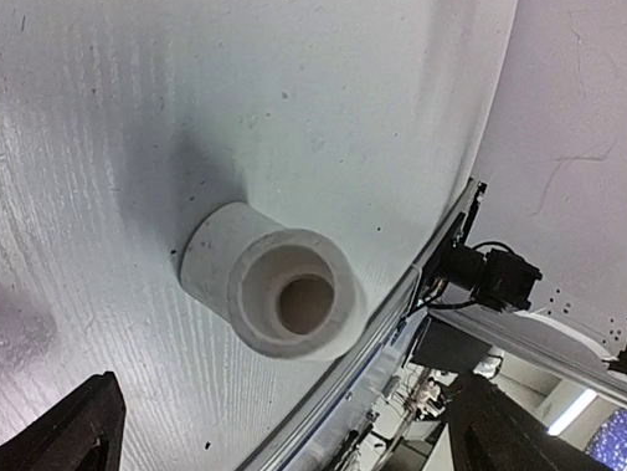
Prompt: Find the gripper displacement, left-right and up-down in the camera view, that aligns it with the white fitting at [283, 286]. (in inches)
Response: 0.1 inches left / 0.5 inches up.

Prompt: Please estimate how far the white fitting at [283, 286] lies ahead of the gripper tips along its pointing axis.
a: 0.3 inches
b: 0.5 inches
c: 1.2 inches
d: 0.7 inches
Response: c

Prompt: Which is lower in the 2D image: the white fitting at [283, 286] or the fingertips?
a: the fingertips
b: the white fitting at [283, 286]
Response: a

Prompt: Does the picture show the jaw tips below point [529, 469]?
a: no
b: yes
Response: a

